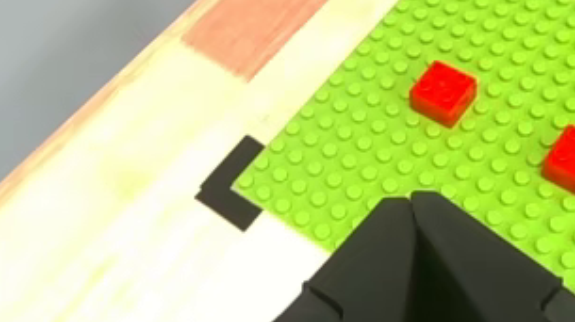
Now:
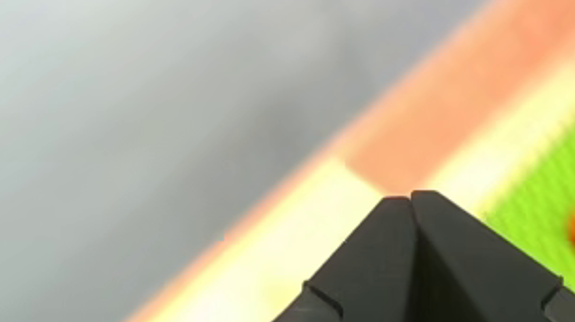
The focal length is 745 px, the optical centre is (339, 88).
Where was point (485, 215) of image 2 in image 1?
[332, 86]
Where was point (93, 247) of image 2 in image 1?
out of view
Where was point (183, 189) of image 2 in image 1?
[34, 88]
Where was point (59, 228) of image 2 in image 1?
out of view
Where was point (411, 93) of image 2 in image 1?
out of view
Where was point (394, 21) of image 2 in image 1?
out of view
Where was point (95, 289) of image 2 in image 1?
out of view
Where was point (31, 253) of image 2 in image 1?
out of view
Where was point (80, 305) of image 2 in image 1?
out of view
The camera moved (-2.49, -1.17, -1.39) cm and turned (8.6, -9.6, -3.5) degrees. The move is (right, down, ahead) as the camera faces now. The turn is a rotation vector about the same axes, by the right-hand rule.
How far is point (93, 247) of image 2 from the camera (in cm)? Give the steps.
In image 1: out of view, so can't triangulate
Estimated depth ≈ 114.2 cm
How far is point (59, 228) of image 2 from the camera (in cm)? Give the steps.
In image 1: out of view, so can't triangulate
Estimated depth ≈ 108.9 cm
